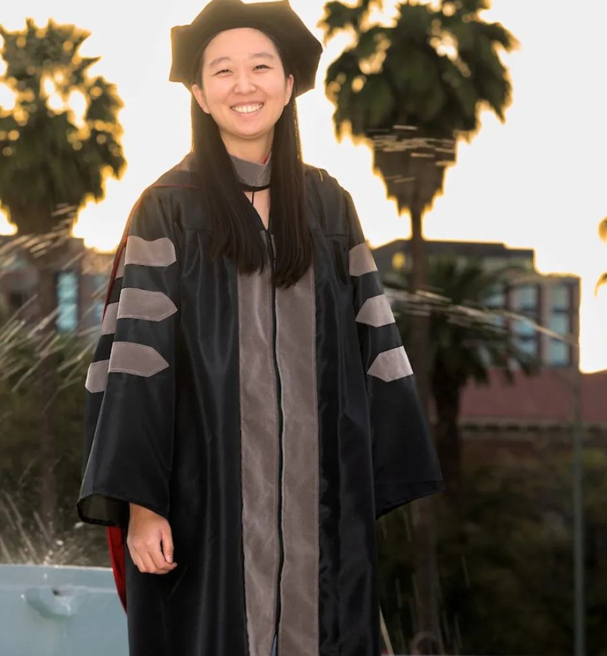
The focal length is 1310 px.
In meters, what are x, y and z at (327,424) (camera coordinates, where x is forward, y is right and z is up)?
(2.18, 0.04, -0.16)

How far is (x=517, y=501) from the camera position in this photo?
127 feet

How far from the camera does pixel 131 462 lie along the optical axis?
6.64 ft

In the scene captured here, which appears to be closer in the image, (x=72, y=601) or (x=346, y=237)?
(x=346, y=237)

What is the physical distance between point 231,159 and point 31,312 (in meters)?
29.5

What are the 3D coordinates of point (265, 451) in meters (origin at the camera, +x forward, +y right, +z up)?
(2.13, -0.06, -0.20)

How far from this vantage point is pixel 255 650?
212cm

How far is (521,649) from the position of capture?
3621cm

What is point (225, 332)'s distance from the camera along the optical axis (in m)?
2.14

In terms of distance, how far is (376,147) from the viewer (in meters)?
28.0

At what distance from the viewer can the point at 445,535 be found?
3580 centimetres

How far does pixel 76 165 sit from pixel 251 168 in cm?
2601

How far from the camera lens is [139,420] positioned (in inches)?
80.5

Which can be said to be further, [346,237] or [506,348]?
[506,348]

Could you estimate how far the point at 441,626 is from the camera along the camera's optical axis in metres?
34.3

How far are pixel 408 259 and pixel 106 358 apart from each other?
27.6 meters

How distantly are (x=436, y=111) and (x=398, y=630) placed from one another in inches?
536

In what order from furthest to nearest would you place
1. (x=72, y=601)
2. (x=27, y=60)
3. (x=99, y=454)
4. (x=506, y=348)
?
(x=506, y=348)
(x=27, y=60)
(x=72, y=601)
(x=99, y=454)

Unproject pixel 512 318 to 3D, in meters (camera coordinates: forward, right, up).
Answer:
(36.17, 5.76, 0.25)

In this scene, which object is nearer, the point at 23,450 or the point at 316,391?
the point at 316,391

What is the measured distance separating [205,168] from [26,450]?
2983cm

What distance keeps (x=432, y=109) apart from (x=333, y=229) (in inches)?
972

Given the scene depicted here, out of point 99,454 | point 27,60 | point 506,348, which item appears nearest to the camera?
point 99,454
